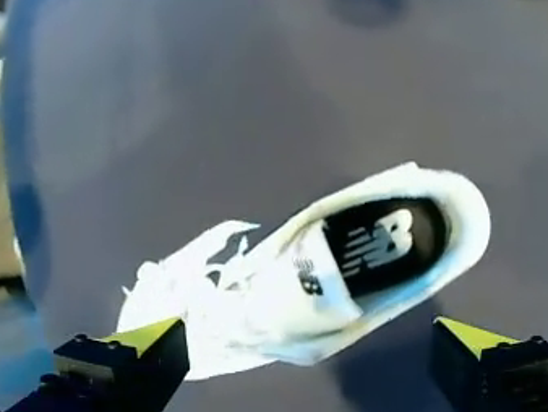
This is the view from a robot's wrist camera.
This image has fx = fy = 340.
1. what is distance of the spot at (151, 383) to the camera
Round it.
8 cm
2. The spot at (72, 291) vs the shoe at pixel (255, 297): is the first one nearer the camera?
no
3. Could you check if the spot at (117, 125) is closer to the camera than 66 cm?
yes
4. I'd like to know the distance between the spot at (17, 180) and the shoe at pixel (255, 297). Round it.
38 cm
